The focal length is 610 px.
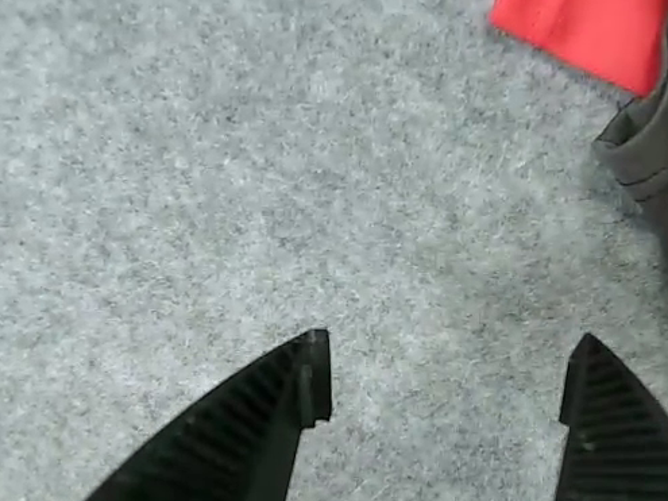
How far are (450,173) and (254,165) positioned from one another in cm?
5.5

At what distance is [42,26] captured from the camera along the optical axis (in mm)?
167

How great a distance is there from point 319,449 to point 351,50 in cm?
12.0

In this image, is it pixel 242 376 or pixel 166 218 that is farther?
pixel 166 218

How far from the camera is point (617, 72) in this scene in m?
0.159

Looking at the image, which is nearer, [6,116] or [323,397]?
[323,397]

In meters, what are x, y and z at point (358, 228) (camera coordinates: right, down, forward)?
(0.007, -0.006, 0.178)

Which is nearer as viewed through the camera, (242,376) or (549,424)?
(242,376)

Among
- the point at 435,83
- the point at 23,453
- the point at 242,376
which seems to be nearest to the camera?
the point at 242,376

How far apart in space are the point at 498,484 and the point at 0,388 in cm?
16.0

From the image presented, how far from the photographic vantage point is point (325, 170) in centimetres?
17.3

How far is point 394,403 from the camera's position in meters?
0.190

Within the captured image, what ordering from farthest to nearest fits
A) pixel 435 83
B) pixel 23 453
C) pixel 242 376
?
pixel 23 453 → pixel 435 83 → pixel 242 376

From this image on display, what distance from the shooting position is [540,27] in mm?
156

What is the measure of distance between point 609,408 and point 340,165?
97 mm

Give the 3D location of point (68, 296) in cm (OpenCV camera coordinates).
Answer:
(-8.0, 1.4, 18.8)

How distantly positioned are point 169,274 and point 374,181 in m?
0.067

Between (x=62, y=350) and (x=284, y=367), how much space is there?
4.13 inches

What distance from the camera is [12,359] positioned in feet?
0.639

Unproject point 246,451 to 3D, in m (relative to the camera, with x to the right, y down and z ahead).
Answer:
(-0.014, 0.031, 0.097)

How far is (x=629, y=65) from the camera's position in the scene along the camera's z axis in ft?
0.517

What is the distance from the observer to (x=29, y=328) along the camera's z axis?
0.629 ft

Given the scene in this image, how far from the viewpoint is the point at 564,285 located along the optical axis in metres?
0.180
